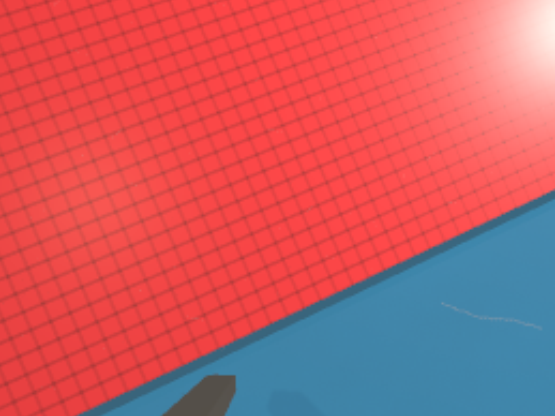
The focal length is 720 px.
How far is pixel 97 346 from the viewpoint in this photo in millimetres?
952

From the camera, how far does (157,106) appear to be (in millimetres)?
974

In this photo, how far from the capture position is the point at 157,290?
0.96 metres

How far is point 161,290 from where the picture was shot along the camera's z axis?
3.145 ft

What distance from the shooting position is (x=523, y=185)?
98.5cm

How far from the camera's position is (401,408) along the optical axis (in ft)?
0.60
